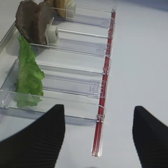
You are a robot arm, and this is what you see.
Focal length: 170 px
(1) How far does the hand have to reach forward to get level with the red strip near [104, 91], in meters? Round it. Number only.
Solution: 0.19
